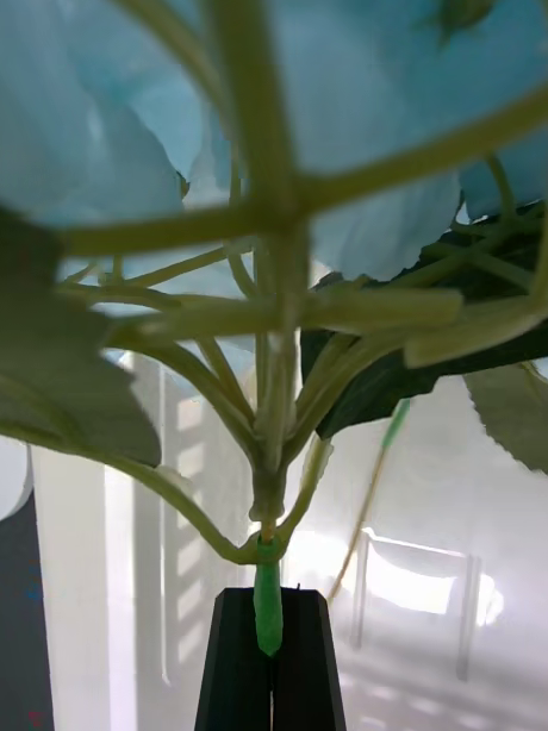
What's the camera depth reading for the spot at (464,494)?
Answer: Measured from the camera, the spot at (464,494) is 248 millimetres away.
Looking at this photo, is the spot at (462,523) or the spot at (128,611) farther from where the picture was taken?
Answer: Checking the spot at (462,523) against the spot at (128,611), the farther from the camera turns out to be the spot at (462,523).
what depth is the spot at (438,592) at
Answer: From the look of it, the spot at (438,592) is 258 millimetres from the camera.
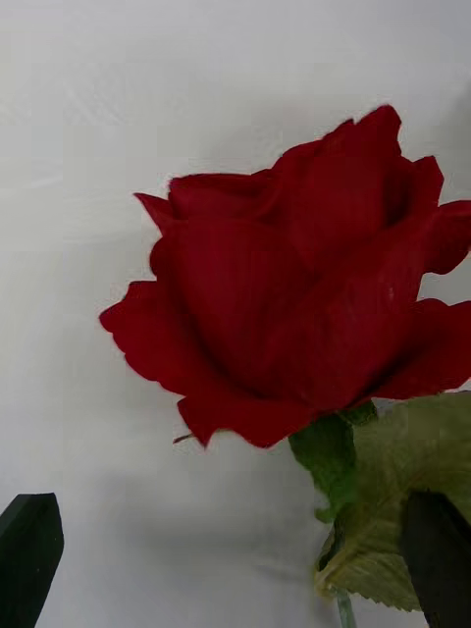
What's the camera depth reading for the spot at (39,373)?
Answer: Measured from the camera, the spot at (39,373) is 134 millimetres away.
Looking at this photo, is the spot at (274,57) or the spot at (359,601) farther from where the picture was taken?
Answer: Checking the spot at (274,57) against the spot at (359,601), the farther from the camera turns out to be the spot at (359,601).
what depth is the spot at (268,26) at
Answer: From the look of it, the spot at (268,26) is 119 millimetres from the camera.
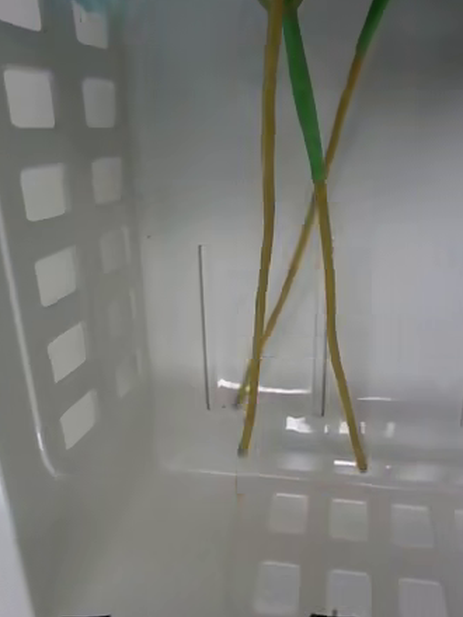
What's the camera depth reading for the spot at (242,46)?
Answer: Measured from the camera, the spot at (242,46) is 200 millimetres away.
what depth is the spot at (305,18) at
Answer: From the look of it, the spot at (305,18) is 194 millimetres from the camera.
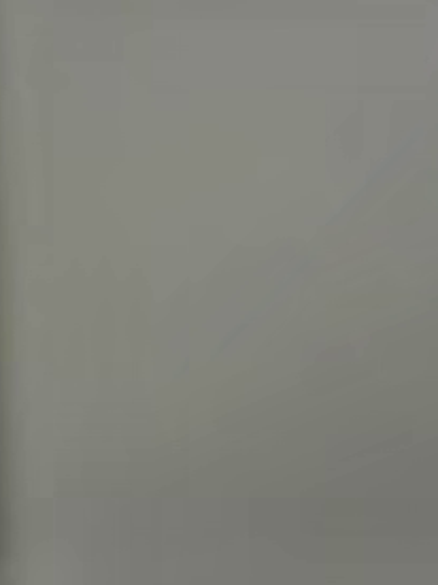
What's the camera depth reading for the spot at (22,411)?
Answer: Measured from the camera, the spot at (22,411) is 279 millimetres away.
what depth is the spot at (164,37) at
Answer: From the look of it, the spot at (164,37) is 262 millimetres from the camera.
